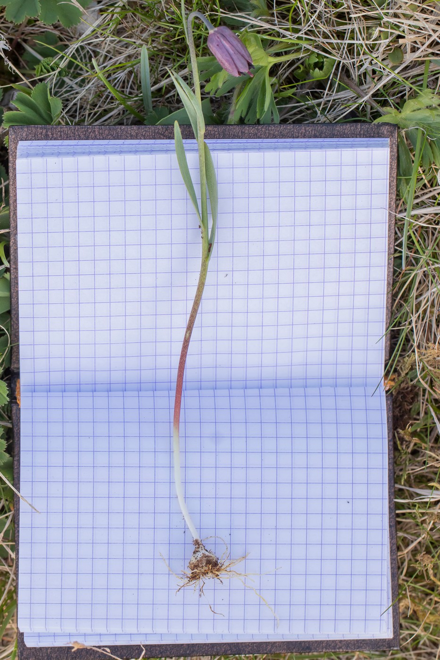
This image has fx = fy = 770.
| the root near (213, 571) measured length | 4.3cm |
| object width the dark brown notebook cover near (247, 136) | 12.6cm |
| the notebook near (236, 390) maximum length | 17.4cm |
| the dark brown notebook cover near (247, 136) long side | 17.6cm |
| the root near (213, 571) real width | 2.2cm |
| the uprooted plant near (209, 185) actual length | 18.1cm |
| the plant stem near (200, 280) span | 16.8cm |
| the notebook near (236, 390) span across | 12.1cm |
